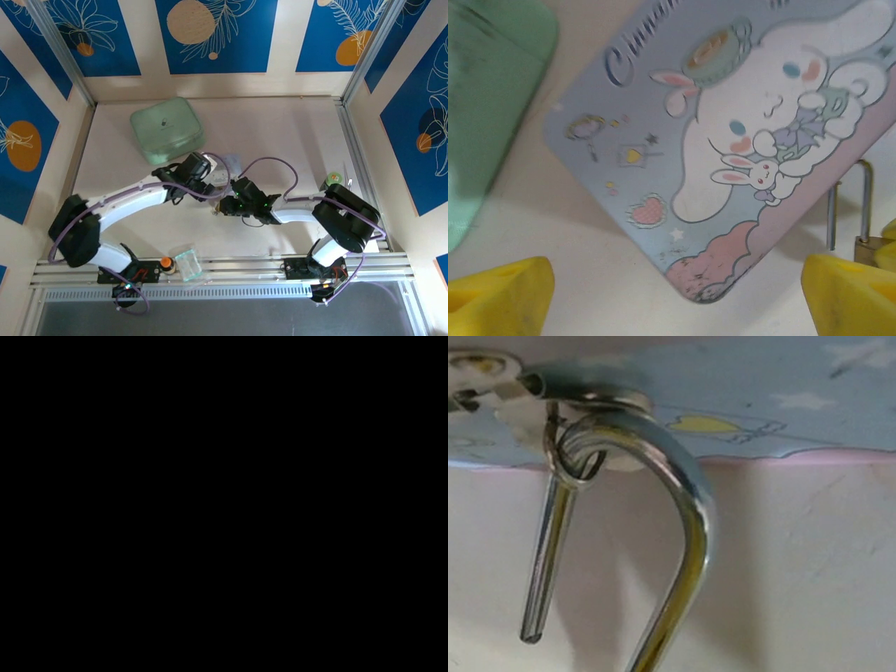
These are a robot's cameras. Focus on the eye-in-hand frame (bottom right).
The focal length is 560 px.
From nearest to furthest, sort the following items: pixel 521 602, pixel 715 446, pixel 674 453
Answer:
pixel 674 453, pixel 715 446, pixel 521 602

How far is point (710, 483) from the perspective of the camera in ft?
0.353

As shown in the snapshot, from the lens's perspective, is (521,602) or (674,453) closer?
(674,453)

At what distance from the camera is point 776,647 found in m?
0.097

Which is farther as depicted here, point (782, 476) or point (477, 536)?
point (477, 536)

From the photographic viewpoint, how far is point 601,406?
69mm

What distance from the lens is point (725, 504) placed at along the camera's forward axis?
10.6 centimetres

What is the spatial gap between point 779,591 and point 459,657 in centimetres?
9.3

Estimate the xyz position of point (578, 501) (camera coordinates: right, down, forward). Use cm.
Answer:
(-2.1, 0.0, 12.6)

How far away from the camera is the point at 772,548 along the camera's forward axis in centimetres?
10.0

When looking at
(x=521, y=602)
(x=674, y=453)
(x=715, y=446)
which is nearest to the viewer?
(x=674, y=453)

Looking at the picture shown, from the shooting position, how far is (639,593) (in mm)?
114

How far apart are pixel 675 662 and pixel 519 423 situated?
0.056 metres

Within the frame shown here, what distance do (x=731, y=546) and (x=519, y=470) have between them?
6.1cm

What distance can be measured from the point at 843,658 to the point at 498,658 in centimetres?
8.6

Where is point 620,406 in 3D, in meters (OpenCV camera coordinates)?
(-0.006, -0.012, 0.069)

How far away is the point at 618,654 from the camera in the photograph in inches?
4.55

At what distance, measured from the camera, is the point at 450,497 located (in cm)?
15.3

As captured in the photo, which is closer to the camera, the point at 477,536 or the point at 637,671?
the point at 637,671

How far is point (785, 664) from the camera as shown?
96 mm

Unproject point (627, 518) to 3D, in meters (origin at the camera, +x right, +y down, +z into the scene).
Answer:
(-0.010, 0.003, 0.118)

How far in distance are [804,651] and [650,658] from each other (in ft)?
0.093

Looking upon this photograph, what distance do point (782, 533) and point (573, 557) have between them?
0.163 feet
